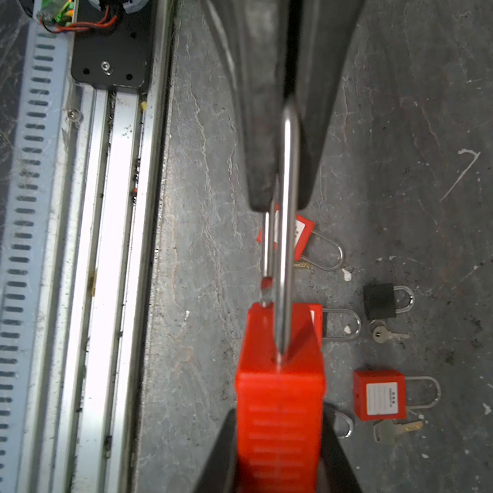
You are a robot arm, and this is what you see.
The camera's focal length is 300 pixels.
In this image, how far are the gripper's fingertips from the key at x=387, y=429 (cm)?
roughly 26.2 centimeters
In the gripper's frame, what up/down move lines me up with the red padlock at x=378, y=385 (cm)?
14.5 centimeters down
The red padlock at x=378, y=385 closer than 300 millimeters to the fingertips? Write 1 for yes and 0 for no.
1
